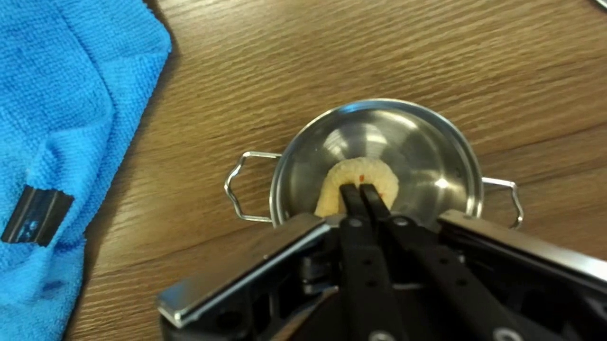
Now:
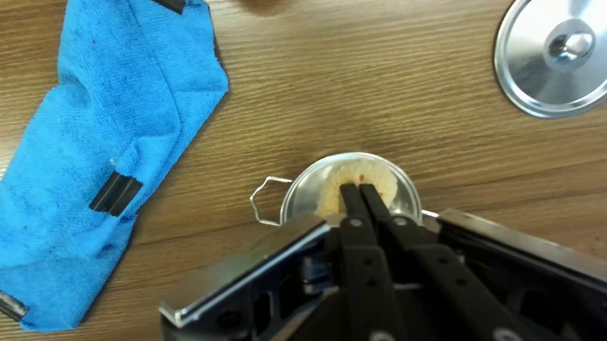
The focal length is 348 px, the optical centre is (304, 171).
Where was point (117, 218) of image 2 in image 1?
[47, 248]
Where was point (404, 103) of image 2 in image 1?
[431, 32]
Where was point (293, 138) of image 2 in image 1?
[276, 107]
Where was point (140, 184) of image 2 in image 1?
[70, 199]
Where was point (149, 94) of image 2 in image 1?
[62, 70]
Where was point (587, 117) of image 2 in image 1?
out of view
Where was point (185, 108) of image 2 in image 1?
[116, 84]
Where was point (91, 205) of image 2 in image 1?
[3, 237]
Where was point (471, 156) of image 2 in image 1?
[540, 98]
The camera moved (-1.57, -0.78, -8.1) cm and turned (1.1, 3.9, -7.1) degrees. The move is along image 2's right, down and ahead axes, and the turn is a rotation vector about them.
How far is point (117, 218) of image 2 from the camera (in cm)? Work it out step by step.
Match in image 1: (47, 248)
Lens distortion: small
With the camera's turn undone = (47, 248) rotated by (-1.1, -3.9, 7.1) degrees = (-1, 224)
Shift in x = -1 - 117 = -118 px
Pixels from centre = -1 - 304 = -305 px
Depth = (focal length * move right - pixels from centre * move ahead) / shift = (348 * (-1.57) - (-305) * (-8.1)) / (-118) = (-546.36 - 2470.5) / (-118) = -3016.86 / (-118) = 25.6 cm
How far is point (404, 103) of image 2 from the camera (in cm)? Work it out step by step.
Match in image 1: (431, 32)
Lens distortion: small
With the camera's turn undone = (431, 32) rotated by (-1.1, -3.9, 7.1) degrees = (419, 58)
Shift in y = 58 - 103 = -45 px
Pixels from centre = 58 - 171 = -113 px
Depth = (focal length * move down - pixels from centre * move ahead) / shift = (348 * (-0.78) - (-113) * (-8.1)) / (-45) = (-271.44 - 915.3) / (-45) = -1186.74 / (-45) = 26.4 cm
